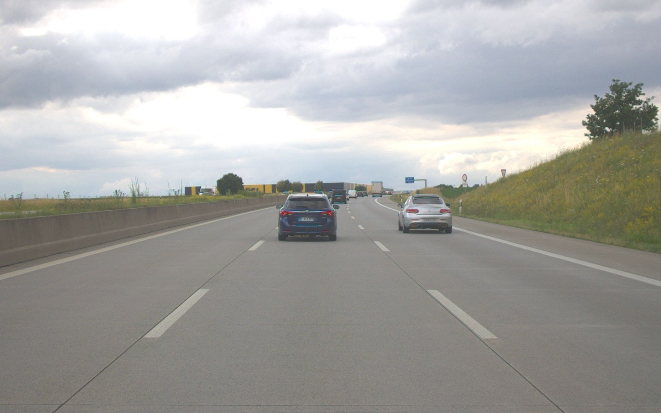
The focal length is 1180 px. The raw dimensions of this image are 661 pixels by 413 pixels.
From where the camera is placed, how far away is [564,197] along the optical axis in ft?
222

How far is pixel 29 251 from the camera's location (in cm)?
2434

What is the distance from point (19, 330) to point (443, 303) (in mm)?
5975

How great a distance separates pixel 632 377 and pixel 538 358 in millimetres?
1277

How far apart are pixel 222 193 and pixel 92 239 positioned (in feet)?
146

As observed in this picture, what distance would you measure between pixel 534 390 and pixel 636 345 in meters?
3.14

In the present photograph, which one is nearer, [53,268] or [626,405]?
[626,405]

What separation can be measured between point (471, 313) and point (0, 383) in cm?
700

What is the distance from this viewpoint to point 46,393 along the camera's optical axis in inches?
353

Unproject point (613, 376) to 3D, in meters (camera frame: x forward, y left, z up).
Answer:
(9.93, -2.40, -1.46)

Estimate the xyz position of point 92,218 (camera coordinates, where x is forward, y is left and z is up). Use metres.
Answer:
(31.29, 6.27, -0.43)

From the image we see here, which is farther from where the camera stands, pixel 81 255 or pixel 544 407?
pixel 81 255

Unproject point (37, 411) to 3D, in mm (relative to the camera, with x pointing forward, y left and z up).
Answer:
(8118, 2001, -1428)

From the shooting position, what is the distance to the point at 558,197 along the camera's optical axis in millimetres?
69654

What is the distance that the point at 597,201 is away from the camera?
58.7 m

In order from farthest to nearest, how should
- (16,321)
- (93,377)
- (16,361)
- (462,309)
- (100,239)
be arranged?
(100,239)
(462,309)
(16,321)
(16,361)
(93,377)

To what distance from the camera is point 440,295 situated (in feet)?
56.7

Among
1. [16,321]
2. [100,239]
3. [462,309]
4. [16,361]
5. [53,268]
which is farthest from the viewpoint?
[100,239]

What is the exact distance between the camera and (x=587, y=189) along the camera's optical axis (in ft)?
214

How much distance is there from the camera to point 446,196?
42135 mm

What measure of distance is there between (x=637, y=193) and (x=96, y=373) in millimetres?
45913

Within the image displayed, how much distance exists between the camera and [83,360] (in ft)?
34.7

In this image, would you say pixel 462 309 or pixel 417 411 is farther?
pixel 462 309
